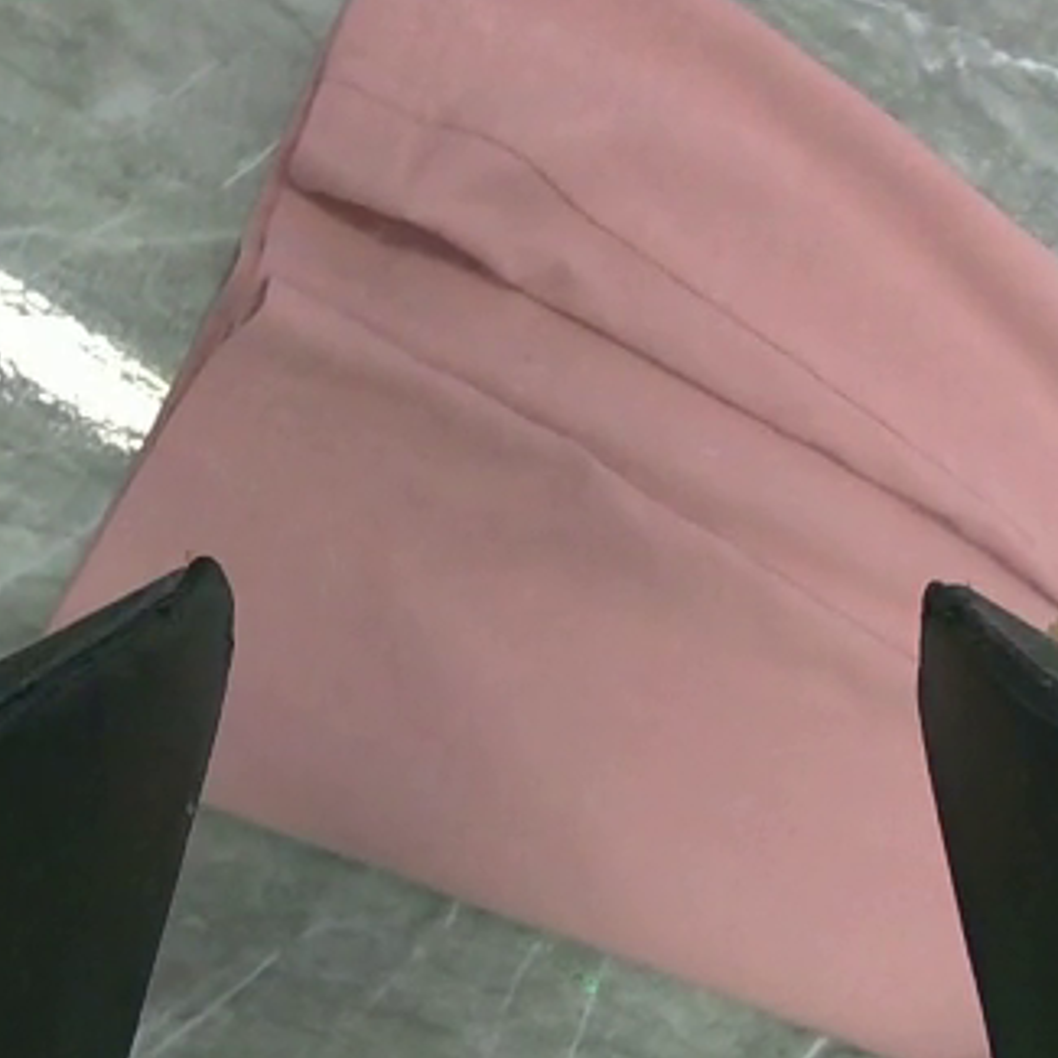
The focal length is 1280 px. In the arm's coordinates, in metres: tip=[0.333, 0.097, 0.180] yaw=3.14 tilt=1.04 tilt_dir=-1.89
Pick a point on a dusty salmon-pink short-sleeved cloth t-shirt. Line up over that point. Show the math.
Dusty salmon-pink short-sleeved cloth t-shirt: pixel (607, 389)
Spot straight below the gripper: (265, 580)
Offset right in the picture: about 0.087 m
Offset up in the picture: about 0.051 m
Picture right, in the arm's axes = (cos(yaw), sin(yaw)) = (cos(3.14), sin(3.14)) = (-1.000, 0.002)
Picture up, in the arm's axes = (-sin(yaw), cos(yaw)) = (-0.002, -1.000)
Move = offset right * picture right + offset up * picture up = 0.087 * (-1.000, 0.002) + 0.051 * (-0.002, -1.000) = (-0.087, -0.051) m
Target = tip + move = (0.333, 0.097) + (-0.087, -0.051) = (0.246, 0.046) m
Distance to move = sqrt((-0.087)^2 + (-0.051)^2) = 0.101 m
Lined up already (within 0.02 m)? 0.101 >= 0.02, so no
